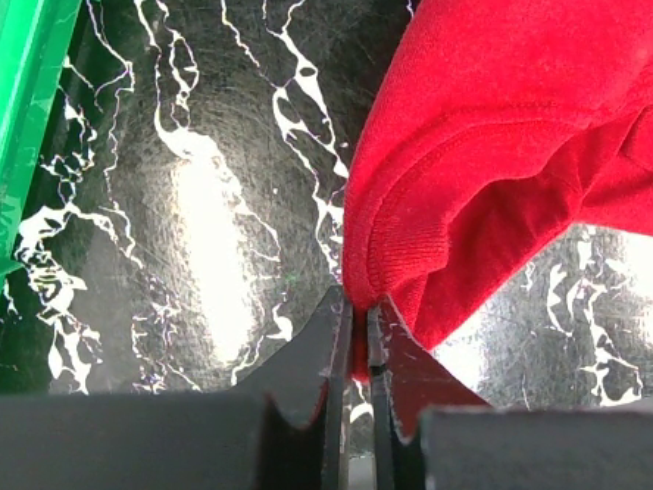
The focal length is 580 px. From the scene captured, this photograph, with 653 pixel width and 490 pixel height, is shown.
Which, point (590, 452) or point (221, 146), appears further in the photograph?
point (221, 146)

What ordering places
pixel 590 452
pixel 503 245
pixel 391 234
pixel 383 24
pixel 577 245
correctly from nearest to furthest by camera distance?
pixel 590 452, pixel 391 234, pixel 503 245, pixel 383 24, pixel 577 245

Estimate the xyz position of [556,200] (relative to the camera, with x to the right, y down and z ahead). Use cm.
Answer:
(9.3, -1.8, 22.4)

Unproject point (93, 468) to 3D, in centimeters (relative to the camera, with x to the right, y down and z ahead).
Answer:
(-1.3, 1.3, 3.4)

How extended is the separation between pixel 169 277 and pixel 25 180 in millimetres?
76

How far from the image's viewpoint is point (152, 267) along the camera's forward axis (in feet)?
0.927

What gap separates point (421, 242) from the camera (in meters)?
0.151

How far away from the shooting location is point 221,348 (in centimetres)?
29.2

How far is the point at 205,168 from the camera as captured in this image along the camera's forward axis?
0.896 ft

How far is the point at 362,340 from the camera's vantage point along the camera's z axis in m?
0.138

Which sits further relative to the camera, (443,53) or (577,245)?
(577,245)

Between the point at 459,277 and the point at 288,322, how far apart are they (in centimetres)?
12.0

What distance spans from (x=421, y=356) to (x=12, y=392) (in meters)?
0.264

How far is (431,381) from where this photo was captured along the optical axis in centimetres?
8.8

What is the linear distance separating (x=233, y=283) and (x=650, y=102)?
0.209 m

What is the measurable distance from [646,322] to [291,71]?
0.224m

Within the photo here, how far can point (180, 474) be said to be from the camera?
4.1cm

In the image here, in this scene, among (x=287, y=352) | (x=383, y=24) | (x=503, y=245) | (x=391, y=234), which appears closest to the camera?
(x=287, y=352)

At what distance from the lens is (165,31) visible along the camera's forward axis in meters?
0.260

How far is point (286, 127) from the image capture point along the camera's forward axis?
0.270m

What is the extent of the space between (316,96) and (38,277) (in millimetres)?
158

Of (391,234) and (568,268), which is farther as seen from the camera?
(568,268)

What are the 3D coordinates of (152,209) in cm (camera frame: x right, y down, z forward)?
(-8.2, -1.7, 27.7)
